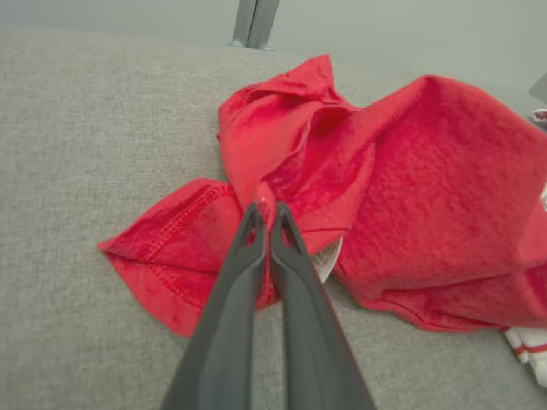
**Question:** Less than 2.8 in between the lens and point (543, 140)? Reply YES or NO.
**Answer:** NO

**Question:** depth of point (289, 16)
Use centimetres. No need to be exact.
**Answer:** 56 cm

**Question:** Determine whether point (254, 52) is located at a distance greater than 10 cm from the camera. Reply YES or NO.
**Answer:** YES

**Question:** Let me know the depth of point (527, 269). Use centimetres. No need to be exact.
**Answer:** 13 cm

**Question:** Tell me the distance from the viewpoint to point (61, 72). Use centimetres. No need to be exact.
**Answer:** 19 cm

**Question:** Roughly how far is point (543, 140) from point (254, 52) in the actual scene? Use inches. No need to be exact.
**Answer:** 10 in

